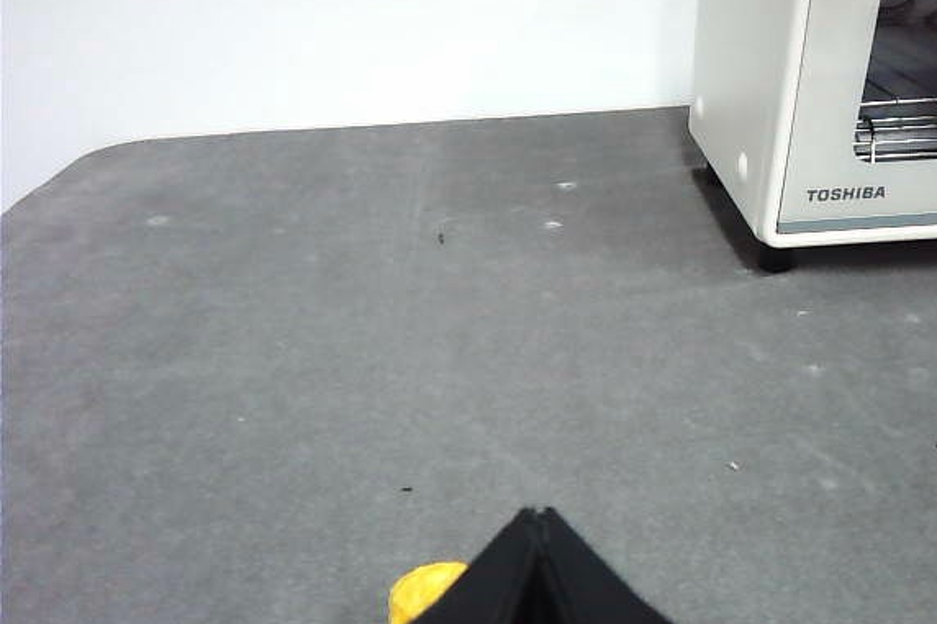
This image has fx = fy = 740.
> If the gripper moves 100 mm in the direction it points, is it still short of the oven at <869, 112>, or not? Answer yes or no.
Yes.
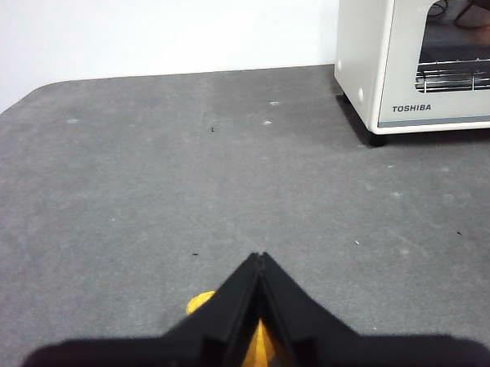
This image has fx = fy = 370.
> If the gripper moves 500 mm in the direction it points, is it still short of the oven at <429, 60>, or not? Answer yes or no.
No.
